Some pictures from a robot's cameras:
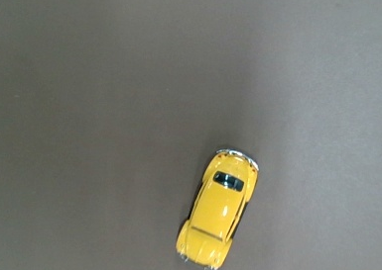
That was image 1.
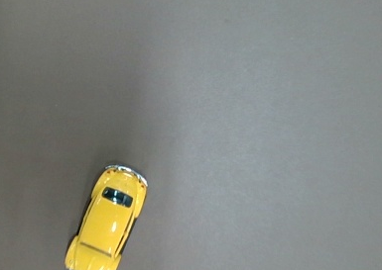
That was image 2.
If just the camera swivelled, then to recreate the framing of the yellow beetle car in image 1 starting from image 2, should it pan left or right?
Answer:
left
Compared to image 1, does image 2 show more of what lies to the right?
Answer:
yes
